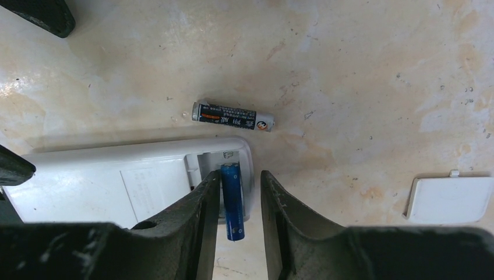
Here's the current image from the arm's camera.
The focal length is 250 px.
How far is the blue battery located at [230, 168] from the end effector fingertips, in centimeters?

1.7 cm

